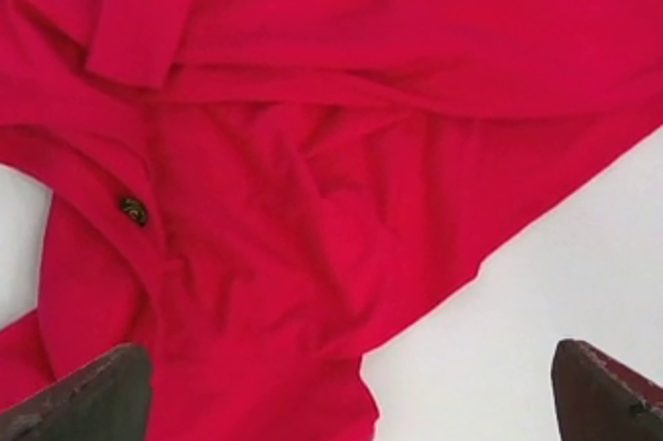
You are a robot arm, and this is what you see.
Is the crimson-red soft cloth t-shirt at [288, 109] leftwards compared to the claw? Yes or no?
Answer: yes
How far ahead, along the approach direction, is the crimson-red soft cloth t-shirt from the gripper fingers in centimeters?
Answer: 26.6
